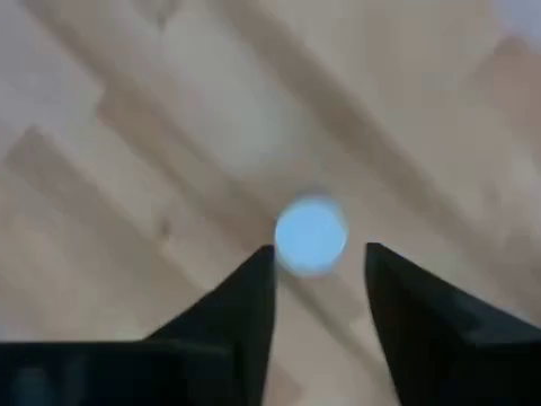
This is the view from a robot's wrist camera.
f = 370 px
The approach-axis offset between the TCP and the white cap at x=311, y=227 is 1.4 inches.
